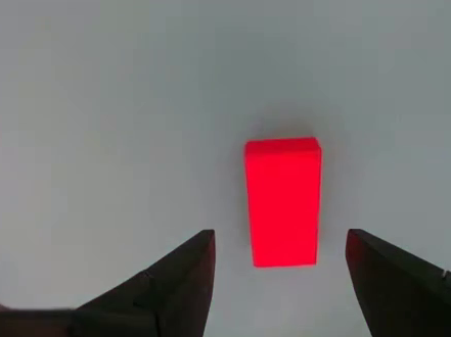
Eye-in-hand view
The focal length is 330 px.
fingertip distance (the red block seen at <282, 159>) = 3.6 cm
